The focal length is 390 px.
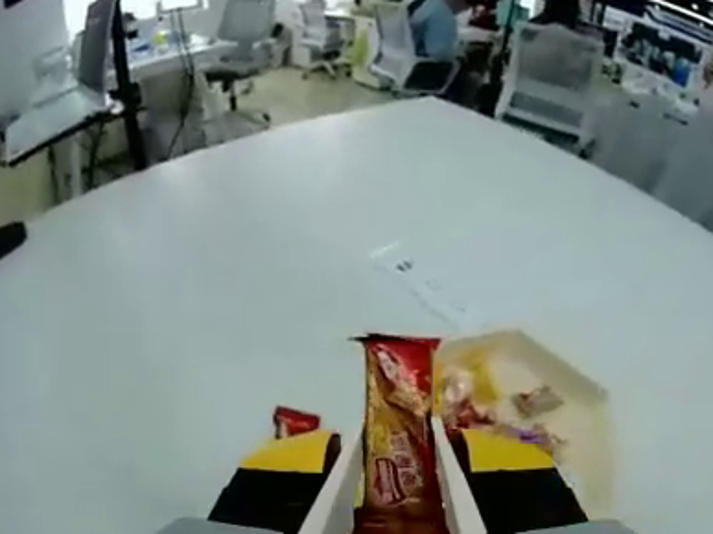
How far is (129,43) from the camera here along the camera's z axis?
181.1 centimetres

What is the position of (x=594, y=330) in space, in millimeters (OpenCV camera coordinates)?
(270, 77, 384)

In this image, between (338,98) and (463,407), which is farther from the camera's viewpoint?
(338,98)

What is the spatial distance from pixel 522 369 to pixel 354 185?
387 millimetres

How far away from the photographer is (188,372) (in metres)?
0.336

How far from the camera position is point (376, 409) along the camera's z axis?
0.430 feet

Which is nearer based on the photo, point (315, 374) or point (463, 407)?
point (463, 407)

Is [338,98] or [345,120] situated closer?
[345,120]

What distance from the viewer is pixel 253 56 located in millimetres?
2296

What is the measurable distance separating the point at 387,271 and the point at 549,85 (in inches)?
67.42

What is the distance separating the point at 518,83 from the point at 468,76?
729 mm

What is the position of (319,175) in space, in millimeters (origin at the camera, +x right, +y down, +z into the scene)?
(-62, -150, 630)

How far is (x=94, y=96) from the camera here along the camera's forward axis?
2.165 feet

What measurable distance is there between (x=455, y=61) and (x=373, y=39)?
5.477ft

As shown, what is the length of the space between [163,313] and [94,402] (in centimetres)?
12.7

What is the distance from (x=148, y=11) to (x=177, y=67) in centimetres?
278.4

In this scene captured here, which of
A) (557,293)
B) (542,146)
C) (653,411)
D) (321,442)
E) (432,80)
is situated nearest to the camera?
(321,442)

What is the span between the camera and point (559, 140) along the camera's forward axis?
5.546 ft

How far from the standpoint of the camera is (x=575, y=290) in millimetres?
436

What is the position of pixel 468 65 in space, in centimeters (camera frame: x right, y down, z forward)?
(72.9, -135.4, 228.3)

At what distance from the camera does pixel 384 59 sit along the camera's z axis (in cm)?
228.3

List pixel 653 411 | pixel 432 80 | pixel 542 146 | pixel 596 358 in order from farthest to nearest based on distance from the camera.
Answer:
pixel 432 80 > pixel 542 146 > pixel 596 358 > pixel 653 411

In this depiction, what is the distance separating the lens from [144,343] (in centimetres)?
35.7
